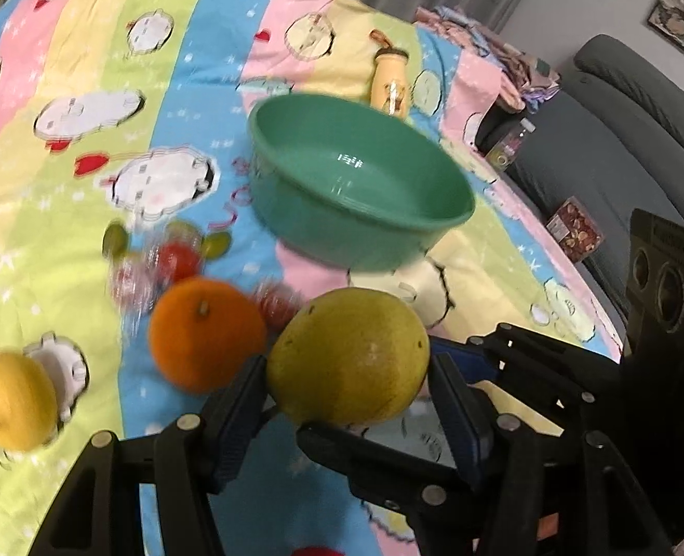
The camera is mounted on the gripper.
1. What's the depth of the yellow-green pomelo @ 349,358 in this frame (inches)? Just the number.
4.0
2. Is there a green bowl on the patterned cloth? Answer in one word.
Yes
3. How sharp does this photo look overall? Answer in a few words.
Slightly soft and blurry
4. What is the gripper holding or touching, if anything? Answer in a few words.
A round yellow-green fruit
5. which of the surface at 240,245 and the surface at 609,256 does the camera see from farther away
surface at 609,256
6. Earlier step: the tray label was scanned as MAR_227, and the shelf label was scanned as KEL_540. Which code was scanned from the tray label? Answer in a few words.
MAR_227
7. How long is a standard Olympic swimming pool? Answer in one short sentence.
A standard Olympic swimming pool is 50 metres long.
